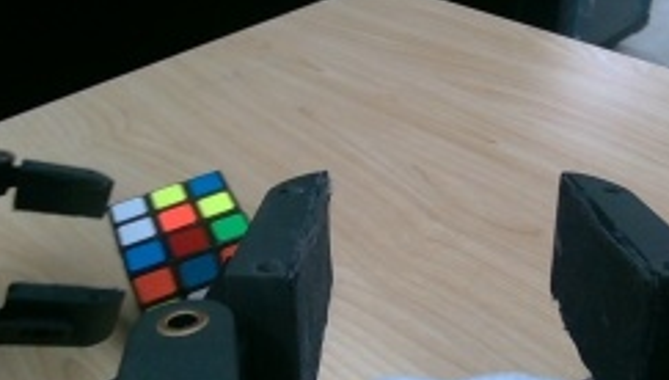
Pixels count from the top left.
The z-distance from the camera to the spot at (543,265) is 31.3 cm.
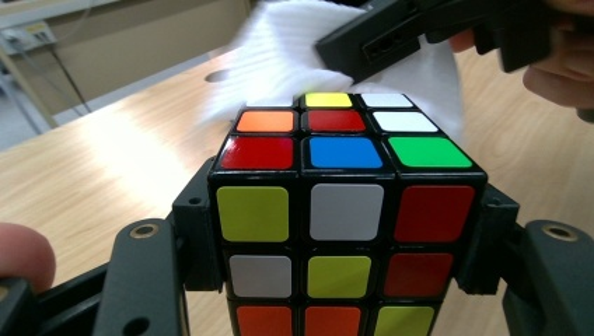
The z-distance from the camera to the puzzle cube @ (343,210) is 6.8 cm.
